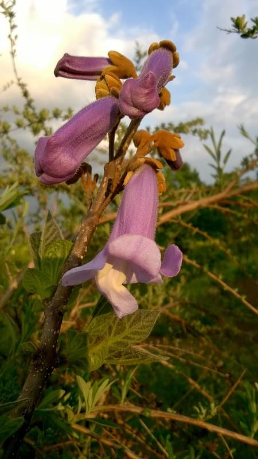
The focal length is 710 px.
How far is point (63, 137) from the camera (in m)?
0.254
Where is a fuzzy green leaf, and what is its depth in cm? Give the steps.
Location: (124, 327)
Edges: (88, 331), (155, 322)
Size in pixels = √((155 - 88)² + (331 - 322)²) = 68 px
Physical size ≈ 2.5 cm
Depth = focal length × physical size / size in pixels = 710 × 2.5 / 68 = 26.1 cm
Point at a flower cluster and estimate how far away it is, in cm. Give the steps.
Location: (140, 171)
Edges: (115, 51), (124, 313)
Size in pixels = √((124 - 115)² + (313 - 51)²) = 262 px
Physical size ≈ 9.6 cm
Depth = focal length × physical size / size in pixels = 710 × 9.6 / 262 = 26.0 cm
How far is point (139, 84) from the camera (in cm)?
24.3
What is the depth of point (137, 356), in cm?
25.3
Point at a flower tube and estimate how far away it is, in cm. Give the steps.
Location: (131, 248)
Edges: (111, 304), (155, 172)
Size in pixels = √((155 - 111)² + (304 - 172)²) = 139 px
Physical size ≈ 4.9 cm
Depth = focal length × physical size / size in pixels = 710 × 4.9 / 139 = 25.0 cm
